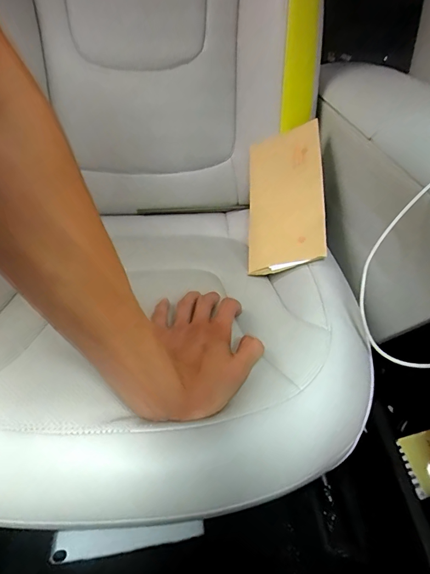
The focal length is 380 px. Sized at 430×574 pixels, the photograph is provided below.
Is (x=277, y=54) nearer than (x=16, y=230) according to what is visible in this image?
No

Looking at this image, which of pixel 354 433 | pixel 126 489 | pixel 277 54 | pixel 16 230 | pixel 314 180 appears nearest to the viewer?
pixel 16 230

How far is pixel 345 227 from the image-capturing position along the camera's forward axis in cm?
51.6

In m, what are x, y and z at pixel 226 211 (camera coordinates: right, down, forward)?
(0.021, -0.134, 0.676)

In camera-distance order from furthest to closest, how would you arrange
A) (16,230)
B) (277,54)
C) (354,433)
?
1. (277,54)
2. (354,433)
3. (16,230)

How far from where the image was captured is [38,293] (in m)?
0.238

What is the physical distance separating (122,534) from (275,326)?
31.9cm

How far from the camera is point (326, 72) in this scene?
23.87 inches

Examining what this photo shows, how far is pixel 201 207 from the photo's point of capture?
2.241ft

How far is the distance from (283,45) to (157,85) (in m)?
0.206

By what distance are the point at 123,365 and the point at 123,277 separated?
0.221 feet

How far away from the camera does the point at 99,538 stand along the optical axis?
0.465 m

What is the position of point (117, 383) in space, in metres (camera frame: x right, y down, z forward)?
(-0.075, 0.074, 0.291)

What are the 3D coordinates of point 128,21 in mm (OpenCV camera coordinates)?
(-136, -416, 595)

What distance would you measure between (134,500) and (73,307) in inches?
6.33

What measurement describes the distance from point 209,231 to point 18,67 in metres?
0.481

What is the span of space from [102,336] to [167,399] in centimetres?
7.5

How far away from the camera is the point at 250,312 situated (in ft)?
1.403

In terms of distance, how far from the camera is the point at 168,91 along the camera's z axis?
2.044 ft

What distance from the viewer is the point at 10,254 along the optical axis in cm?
21.8

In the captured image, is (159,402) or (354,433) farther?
(354,433)

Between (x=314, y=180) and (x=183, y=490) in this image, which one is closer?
(x=183, y=490)

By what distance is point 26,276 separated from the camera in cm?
22.9
